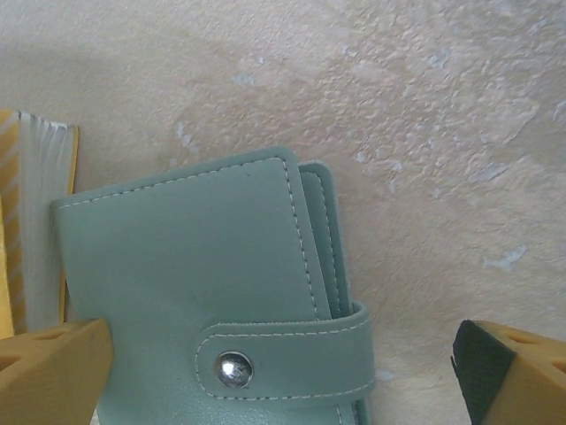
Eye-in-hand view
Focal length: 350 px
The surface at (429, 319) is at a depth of 10.6 cm.
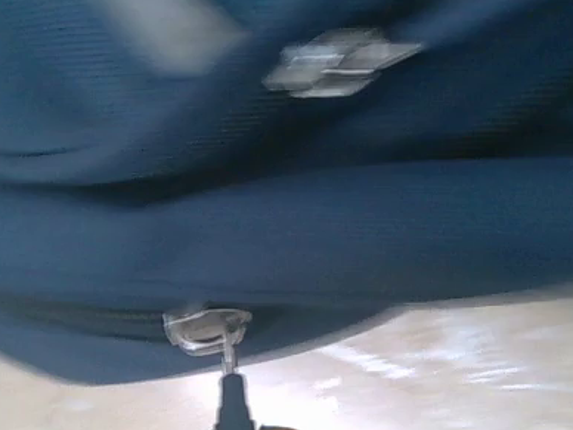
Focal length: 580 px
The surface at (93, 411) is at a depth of 21.3 cm.
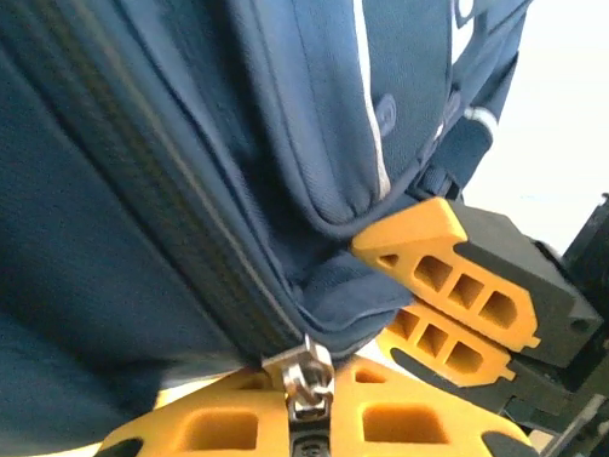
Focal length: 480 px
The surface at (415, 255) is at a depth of 13.8 cm.
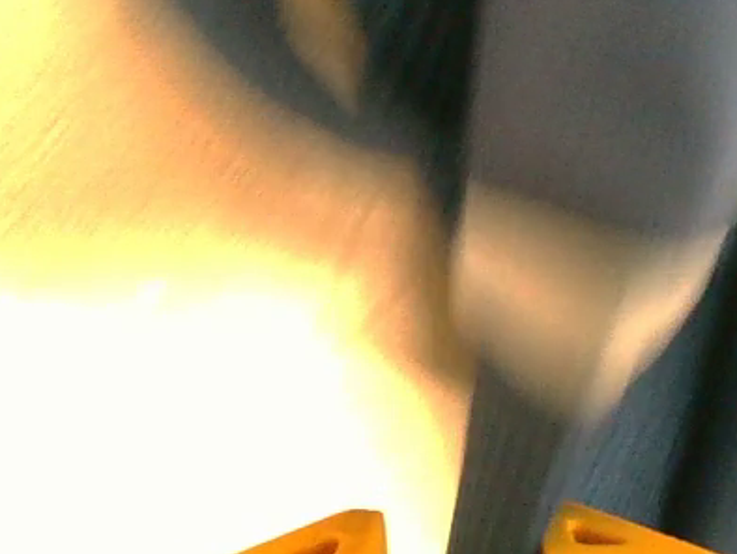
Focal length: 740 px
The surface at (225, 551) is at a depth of 13.9 cm.
